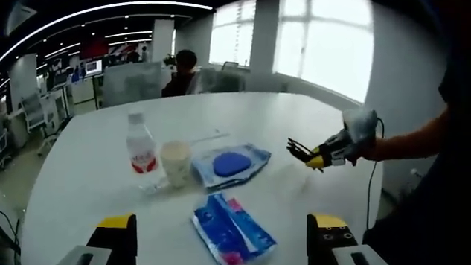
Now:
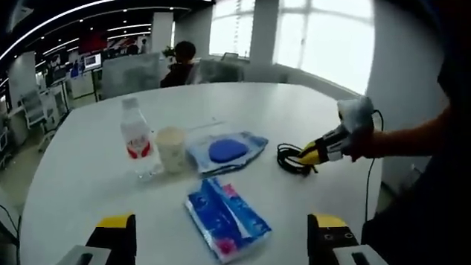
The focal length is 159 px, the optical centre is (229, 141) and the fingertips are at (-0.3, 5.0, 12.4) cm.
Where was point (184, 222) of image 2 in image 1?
[190, 236]
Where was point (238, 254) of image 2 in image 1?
out of view
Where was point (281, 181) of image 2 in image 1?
[284, 193]
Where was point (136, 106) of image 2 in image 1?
[142, 121]
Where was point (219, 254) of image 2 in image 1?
out of view
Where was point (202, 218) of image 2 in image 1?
[208, 233]
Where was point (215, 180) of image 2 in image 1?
[221, 195]
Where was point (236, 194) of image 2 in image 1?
[241, 208]
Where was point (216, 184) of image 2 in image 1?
[221, 199]
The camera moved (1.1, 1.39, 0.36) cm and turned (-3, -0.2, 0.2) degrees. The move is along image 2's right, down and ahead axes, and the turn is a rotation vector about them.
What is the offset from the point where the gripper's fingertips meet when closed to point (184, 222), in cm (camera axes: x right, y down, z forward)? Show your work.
In image 1: (190, 236)
Lens distortion: too large to triangulate
Estimated depth ≈ 24.4 cm
Right of the camera ≈ -7.8 cm
Down from the camera ≈ 14.3 cm
From the fingertips = (right, down, depth) - fingertips = (-7.8, 14.3, 24.4) - (-0.3, 5.0, 12.4) = (-7.5, 9.3, 12.0) cm
Between the fingers? no
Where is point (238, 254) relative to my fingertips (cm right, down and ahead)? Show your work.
In image 1: out of view, so can't triangulate
Estimated depth ≈ 19.8 cm
Right of the camera ≈ 1.4 cm
Down from the camera ≈ 17.2 cm
From the fingertips = (right, down, depth) - fingertips = (1.4, 17.2, 19.8) - (-0.3, 5.0, 12.4) = (1.7, 12.2, 7.4) cm
Between the fingers? no
